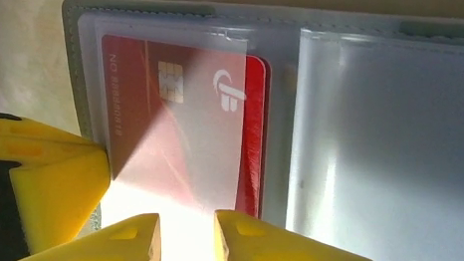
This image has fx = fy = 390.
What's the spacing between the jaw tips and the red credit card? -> around 3.1 centimetres
